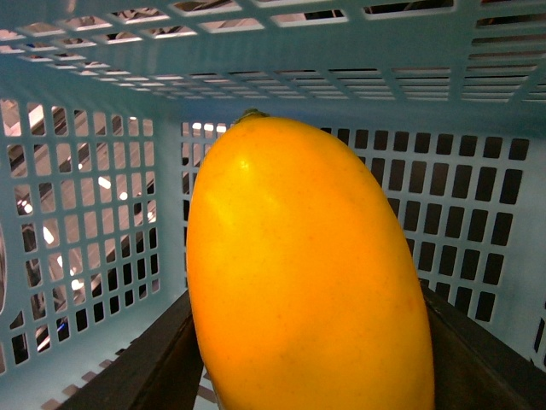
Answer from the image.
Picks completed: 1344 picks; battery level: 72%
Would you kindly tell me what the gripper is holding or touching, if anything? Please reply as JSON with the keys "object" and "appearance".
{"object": "a fruit-like item, possibly a mango", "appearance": "smooth, rounded and orange-yellow"}

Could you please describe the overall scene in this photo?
A smooth, rounded orange-yellow object that looks like a fruit is seen close up in front of the camera, with dark gripper parts on either side of it. Around it are the pale blue-green walls of a plastic basket with a grid of openings. Some blurred background with bright spots of light shows through the openings on the left.

Estimate the distance between the camera and the mango at 307,283. Measure in centimetres.
That's 6.5 cm.

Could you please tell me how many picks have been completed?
1344 picks have been completed.

